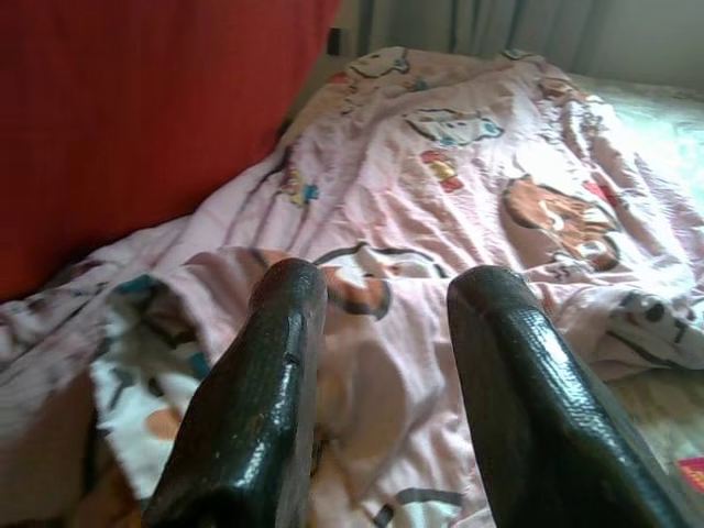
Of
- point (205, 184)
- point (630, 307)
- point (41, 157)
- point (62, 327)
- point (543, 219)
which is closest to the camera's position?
point (41, 157)

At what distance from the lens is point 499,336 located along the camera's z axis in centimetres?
7.1

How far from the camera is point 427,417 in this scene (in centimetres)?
37.9

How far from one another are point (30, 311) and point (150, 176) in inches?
6.38

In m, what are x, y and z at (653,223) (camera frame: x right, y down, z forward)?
(0.456, -0.057, 0.662)

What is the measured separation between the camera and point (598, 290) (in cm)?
42.8

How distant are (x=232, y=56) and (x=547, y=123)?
721mm

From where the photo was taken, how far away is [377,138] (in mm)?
790

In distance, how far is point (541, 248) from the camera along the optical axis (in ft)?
1.91

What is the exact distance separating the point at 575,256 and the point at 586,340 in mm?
214

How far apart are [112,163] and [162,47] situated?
10.7cm

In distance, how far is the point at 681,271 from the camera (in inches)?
22.55

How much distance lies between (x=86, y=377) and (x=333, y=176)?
0.45 metres

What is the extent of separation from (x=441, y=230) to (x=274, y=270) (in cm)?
52.8

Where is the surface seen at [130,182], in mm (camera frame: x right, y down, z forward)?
(-212, -76, 418)

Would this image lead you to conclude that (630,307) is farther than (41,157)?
Yes

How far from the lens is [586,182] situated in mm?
754

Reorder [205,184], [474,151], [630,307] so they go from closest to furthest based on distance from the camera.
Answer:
[630,307]
[205,184]
[474,151]

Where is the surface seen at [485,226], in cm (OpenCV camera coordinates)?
(19.0, -5.1, 63.3)

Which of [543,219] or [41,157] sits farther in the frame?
[543,219]

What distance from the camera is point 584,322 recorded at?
417 millimetres

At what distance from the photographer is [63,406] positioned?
1.050ft

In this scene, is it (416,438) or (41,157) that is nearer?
(41,157)
